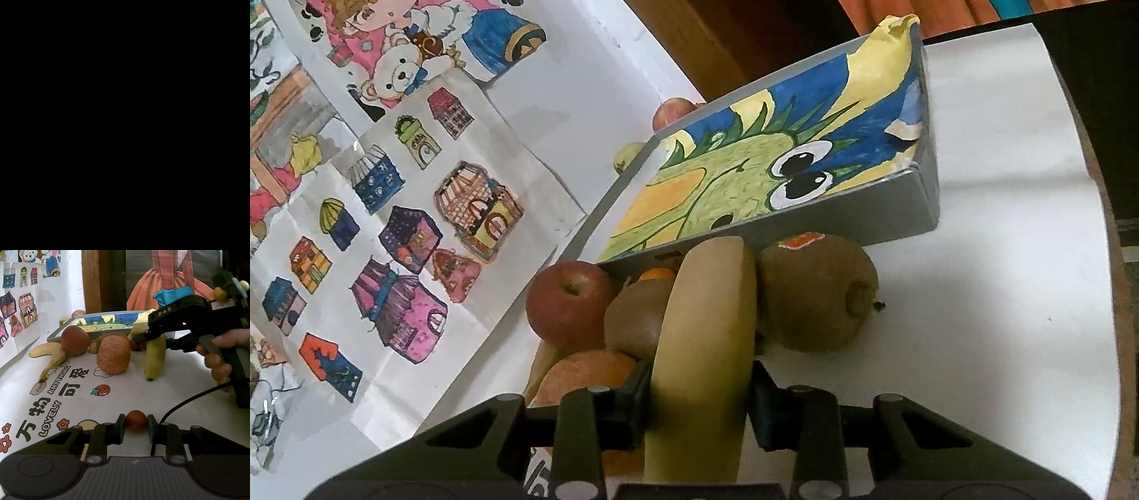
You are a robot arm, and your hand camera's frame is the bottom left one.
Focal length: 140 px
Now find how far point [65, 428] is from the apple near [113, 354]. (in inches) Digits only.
5.1
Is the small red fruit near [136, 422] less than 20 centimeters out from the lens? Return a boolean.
true
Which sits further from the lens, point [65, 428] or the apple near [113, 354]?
apple near [113, 354]
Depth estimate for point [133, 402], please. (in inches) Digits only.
7.7
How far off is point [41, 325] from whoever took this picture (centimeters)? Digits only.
39.9
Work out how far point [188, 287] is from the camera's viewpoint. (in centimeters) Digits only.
69.1
